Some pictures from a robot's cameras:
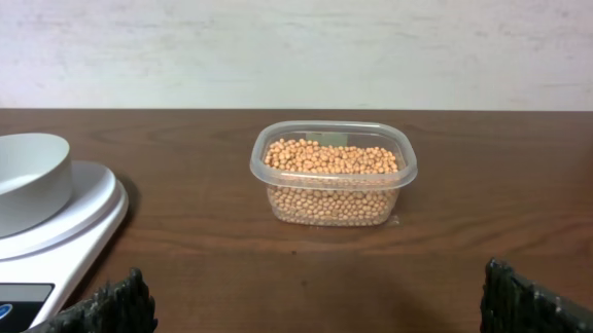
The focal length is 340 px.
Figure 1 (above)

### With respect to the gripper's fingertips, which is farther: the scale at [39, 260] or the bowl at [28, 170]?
the bowl

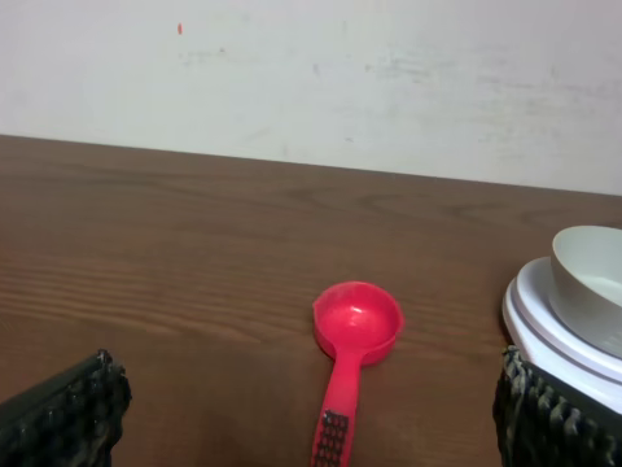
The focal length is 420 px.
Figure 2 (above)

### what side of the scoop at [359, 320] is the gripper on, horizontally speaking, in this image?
left

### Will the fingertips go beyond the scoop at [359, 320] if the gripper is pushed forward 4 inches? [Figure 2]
no

